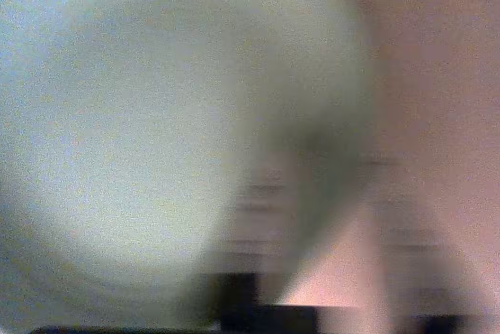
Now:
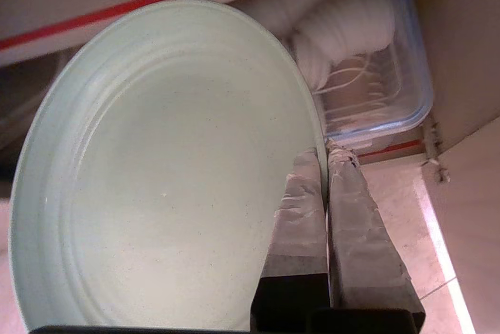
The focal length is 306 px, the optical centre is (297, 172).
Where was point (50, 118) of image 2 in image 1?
out of view
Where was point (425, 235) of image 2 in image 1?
out of view
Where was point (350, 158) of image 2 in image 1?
moved
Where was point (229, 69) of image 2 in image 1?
out of view
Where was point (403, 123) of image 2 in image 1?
out of view
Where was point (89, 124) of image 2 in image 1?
out of view
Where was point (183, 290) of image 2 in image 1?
out of view
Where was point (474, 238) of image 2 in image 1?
out of view
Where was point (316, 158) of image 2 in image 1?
moved
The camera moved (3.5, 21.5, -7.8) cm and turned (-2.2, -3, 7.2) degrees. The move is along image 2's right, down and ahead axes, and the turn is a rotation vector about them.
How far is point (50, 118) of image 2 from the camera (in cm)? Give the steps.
Match in image 1: out of view, so can't triangulate
Depth ≈ 18.8 cm
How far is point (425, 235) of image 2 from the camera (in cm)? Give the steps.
Match in image 1: out of view, so can't triangulate
Depth ≈ 63.8 cm
